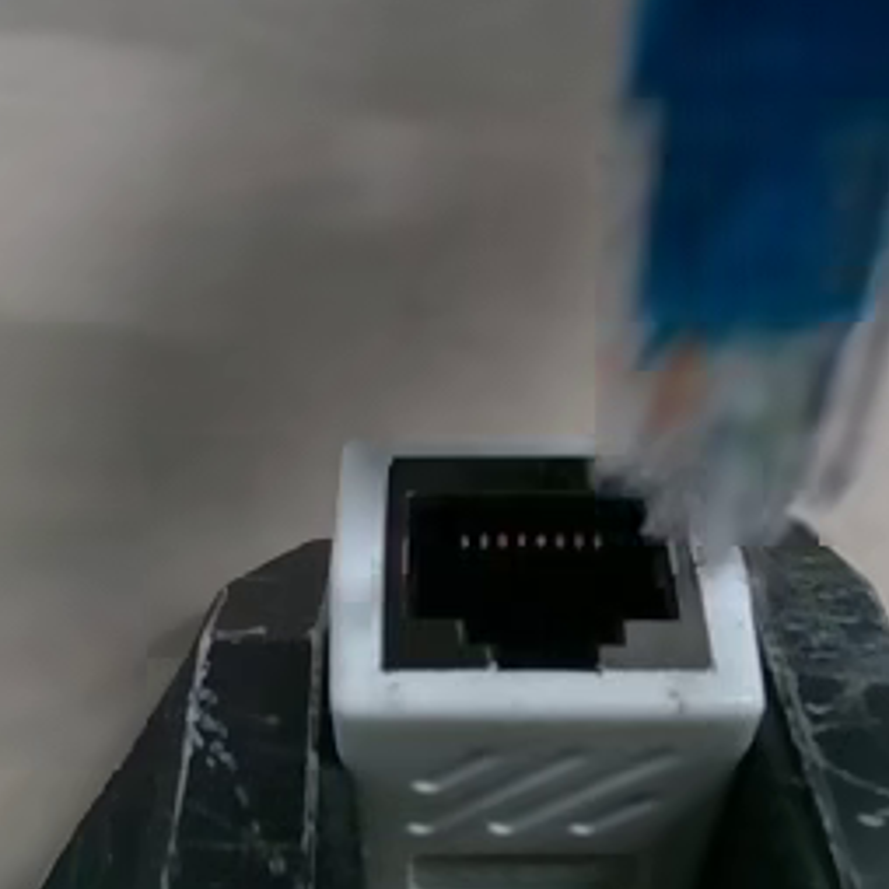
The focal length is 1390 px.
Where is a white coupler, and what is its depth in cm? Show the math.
Pixel: (537, 701)
Opposite edges: (330, 719), (757, 719)
Span in pixels = 757 − 330 = 427 px
Real span ≈ 2.1 cm
Distance from the camera = focal length × real span ÷ span in pixels = 1390 × 2.1 ÷ 427 = 6.8 cm
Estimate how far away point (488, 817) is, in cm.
7.4
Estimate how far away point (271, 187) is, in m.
0.126
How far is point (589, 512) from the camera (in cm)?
7.6
